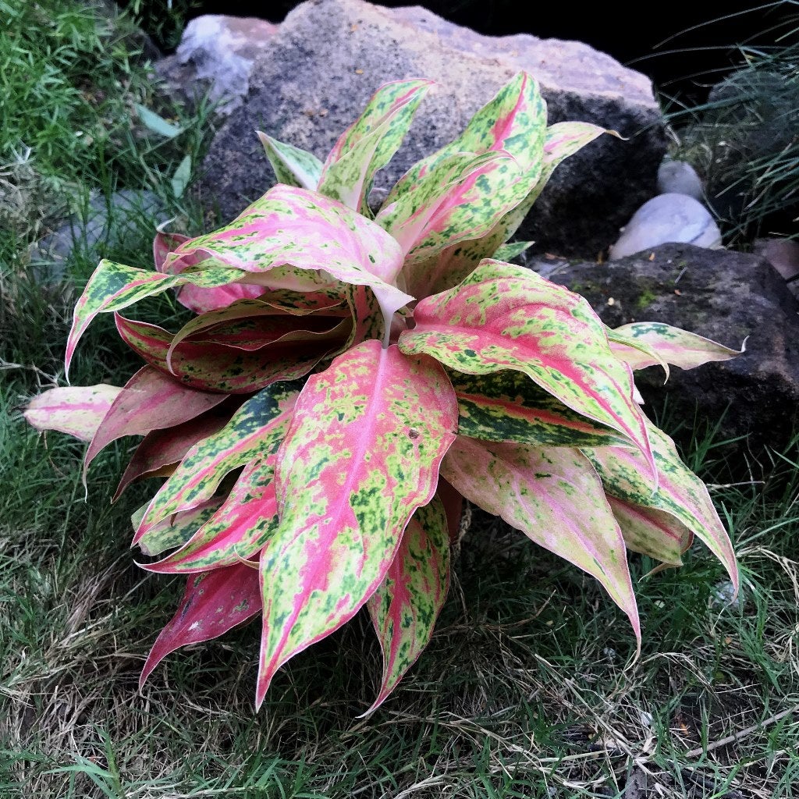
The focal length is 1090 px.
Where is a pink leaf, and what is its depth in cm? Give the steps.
Location: (349, 491)
Endpoints: (260, 701), (403, 360)
Span in the image = √((403 − 260)² + (701 − 360)²) = 370 px
Real span ≈ 21.3 cm
Distance = focal length × real span ÷ span in the image = 1090 × 21.3 ÷ 370 = 62.7 cm
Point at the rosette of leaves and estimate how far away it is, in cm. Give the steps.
Location: (381, 394)
Endpoints: (31, 423), (731, 351)
Span in the image = √((731 − 31)² + (423 − 351)²) = 704 px
Real span ≈ 45.6 cm
Distance = focal length × real span ÷ span in the image = 1090 × 45.6 ÷ 704 = 70.6 cm
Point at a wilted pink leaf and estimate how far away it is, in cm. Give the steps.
Location: (530, 342)
Endpoints: (432, 296), (643, 417)
Span in the image = √((643 − 432)² + (417 − 296)²) = 243 px
Real span ≈ 14.4 cm
Distance = focal length × real span ÷ span in the image = 1090 × 14.4 ÷ 243 = 64.6 cm
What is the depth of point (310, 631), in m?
0.573
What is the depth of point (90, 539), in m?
0.839
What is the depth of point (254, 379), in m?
0.772
